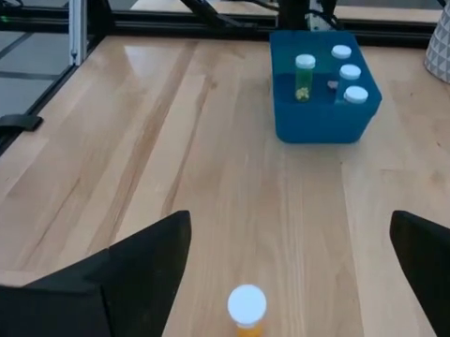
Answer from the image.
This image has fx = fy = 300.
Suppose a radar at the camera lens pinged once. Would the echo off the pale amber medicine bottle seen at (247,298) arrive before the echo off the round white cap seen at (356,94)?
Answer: yes
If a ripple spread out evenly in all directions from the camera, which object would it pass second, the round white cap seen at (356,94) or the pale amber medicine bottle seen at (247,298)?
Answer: the round white cap
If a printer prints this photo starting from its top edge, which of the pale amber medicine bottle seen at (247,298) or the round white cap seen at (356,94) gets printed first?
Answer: the round white cap
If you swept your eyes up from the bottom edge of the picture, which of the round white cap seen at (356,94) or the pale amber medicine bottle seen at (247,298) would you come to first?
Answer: the pale amber medicine bottle
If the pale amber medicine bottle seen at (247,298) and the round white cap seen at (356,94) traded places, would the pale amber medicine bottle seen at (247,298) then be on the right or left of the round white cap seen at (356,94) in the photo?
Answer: right
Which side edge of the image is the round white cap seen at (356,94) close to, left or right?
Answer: right
